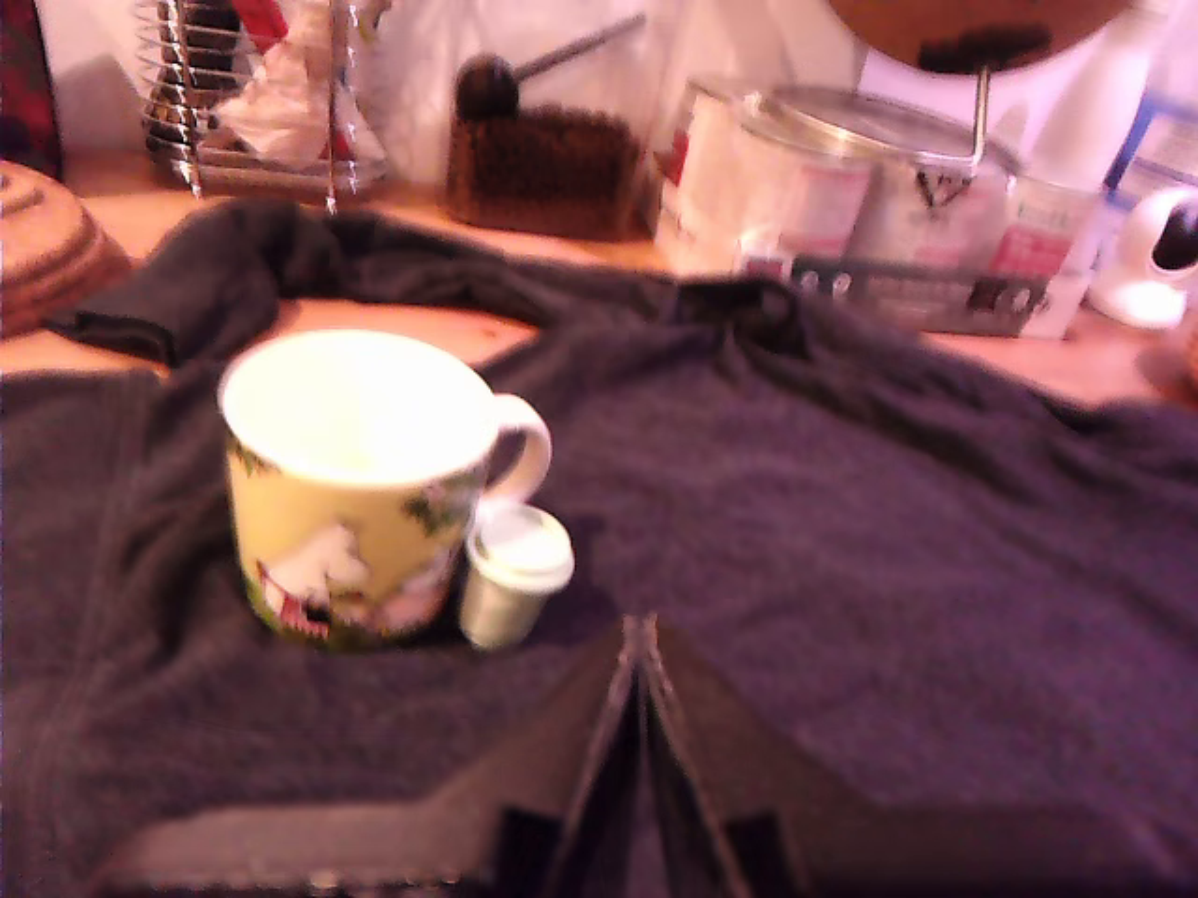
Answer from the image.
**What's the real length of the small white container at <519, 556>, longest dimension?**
It's 4.8 cm long.

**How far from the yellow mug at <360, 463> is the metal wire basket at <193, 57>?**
About 39.5 cm, straight-line.

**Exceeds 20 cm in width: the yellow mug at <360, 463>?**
Nope.

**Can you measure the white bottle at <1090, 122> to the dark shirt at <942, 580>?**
About 57.0 cm, straight-line.

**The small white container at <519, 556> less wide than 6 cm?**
Yep.

